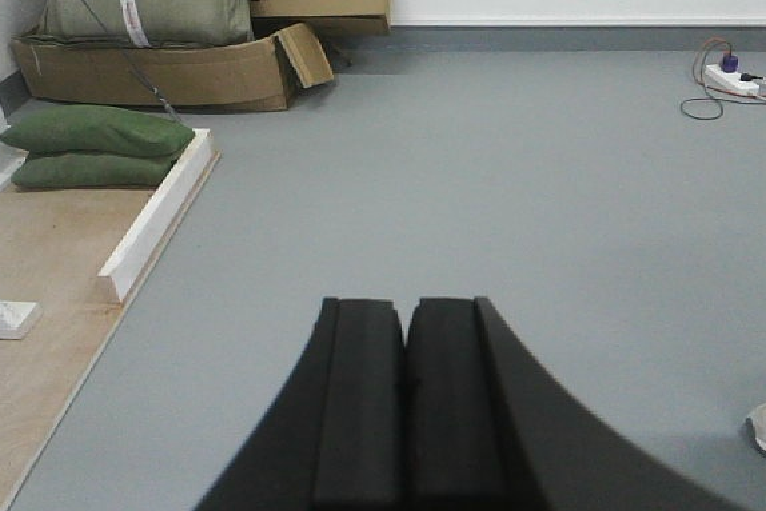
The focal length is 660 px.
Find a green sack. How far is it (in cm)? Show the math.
Location: (63, 128)
Opposite edges: (96, 151), (98, 105)
Size in pixels = sqrt((98 - 96)^2 + (151 - 105)^2) = 46 px
Actual size: about 12.7 cm
Distance from the camera = focal length * actual size / size in pixels = 660 * 12.7 / 46 = 182.2 cm
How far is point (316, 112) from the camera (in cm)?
224.4
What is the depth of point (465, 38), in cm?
265.1
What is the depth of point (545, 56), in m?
2.605
